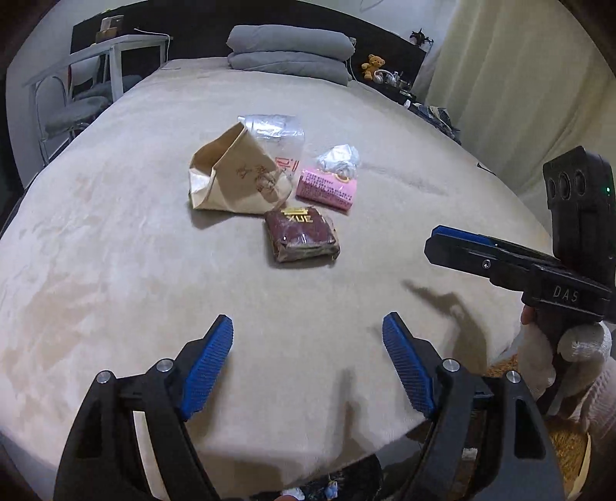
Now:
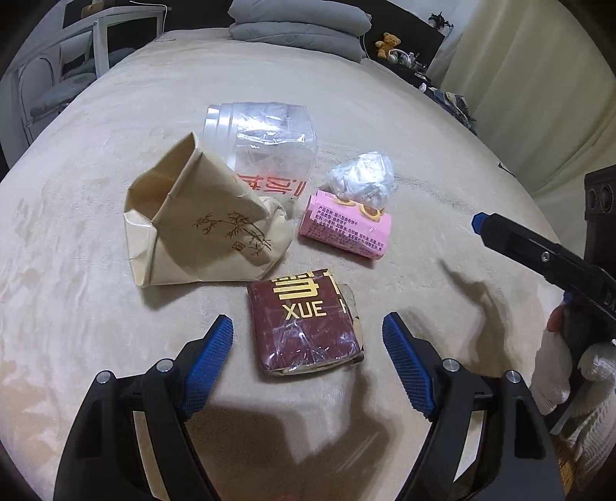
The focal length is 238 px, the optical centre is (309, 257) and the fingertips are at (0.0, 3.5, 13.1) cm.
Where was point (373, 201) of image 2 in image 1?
[344, 172]
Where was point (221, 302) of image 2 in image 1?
[246, 226]
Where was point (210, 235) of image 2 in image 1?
[244, 179]
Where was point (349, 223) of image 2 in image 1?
[327, 183]
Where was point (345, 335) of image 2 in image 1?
[325, 232]
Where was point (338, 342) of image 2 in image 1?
[321, 234]
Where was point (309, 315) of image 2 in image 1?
[302, 220]
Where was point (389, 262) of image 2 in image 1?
[358, 214]
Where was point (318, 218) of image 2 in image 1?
[307, 180]
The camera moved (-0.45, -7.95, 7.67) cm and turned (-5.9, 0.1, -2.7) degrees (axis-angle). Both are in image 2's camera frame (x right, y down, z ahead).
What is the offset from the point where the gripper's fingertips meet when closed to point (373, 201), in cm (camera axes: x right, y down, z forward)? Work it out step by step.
Same point in image 1: (344, 172)
Lens distortion: small
Corrected for the turn = (344, 172) rotated by (5.9, -0.1, 2.7) degrees = (350, 145)
Disparity in y = 145 - 201 = -56 px
Pixels from centre = 145 - 257 = -112 px
Depth = (focal length × move down - pixels from centre × move ahead) / disparity = (238 × (-7.95) - (-112) × 7.67) / (-56) = (-1892.1 - (-859.04)) / (-56) = -1033.06 / (-56) = 18.4 cm
Right of the camera ≈ 5.2 cm
Down from the camera ≈ -4.5 cm
From the fingertips = (right, down, depth) - fingertips = (5.2, -4.5, 18.4) - (0.0, 3.5, 13.1) = (5.2, -8.0, 5.3) cm
Between the fingers? no
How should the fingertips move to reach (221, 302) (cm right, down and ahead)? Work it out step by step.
Same point in image 1: (246, 226)
Lens distortion: small
Corrected for the turn = (246, 226) rotated by (5.9, -0.1, 2.7) degrees = (246, 198)
Disparity in y = 198 - 302 = -104 px
Pixels from centre = 198 - 257 = -59 px
Depth = (focal length × move down - pixels from centre × move ahead) / disparity = (238 × (-7.95) - (-59) × 7.67) / (-104) = (-1892.1 - (-452.53)) / (-104) = -1439.57 / (-104) = 13.8 cm
Right of the camera ≈ -5.5 cm
Down from the camera ≈ 2.8 cm
From the fingertips = (right, down, depth) - fingertips = (-5.5, 2.8, 13.8) - (0.0, 3.5, 13.1) = (-5.5, -0.7, 0.7) cm
Between the fingers? no
